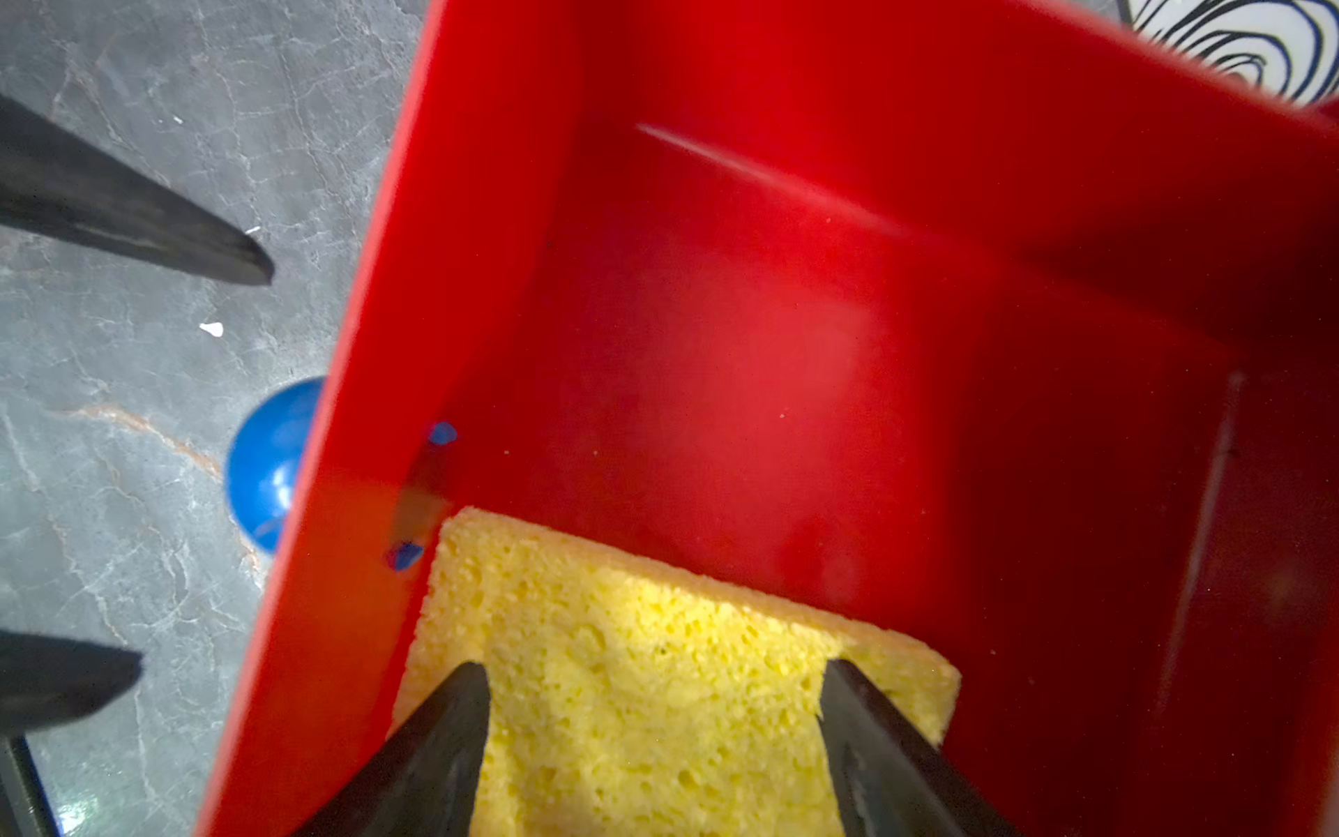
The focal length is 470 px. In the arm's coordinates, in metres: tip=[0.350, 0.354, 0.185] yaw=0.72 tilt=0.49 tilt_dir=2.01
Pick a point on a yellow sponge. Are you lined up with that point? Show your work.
Yellow sponge: at (657, 672)
Going straight down, the gripper lands at: (653, 661)
Gap right in the image ≈ 0.001 m
Gap up in the image ≈ -0.003 m
Image right, in the arm's axes = (cos(yaw), sin(yaw)) = (cos(0.72), sin(0.72)) = (0.752, 0.659)
Image up, in the arm's axes = (-sin(yaw), cos(yaw)) = (-0.659, 0.752)
Move = gap right × image right + gap up × image up = 0.001 × (0.752, 0.659) + (-0.003) × (-0.659, 0.752) = (0.003, -0.002) m
Target = tip + move = (0.350, 0.354) + (0.003, -0.002) = (0.353, 0.352) m
Distance to move = √(0.003² + (-0.002)²) = 0.004 m
Lined up (within 0.02 m)? 0.004 < 0.02, so yes
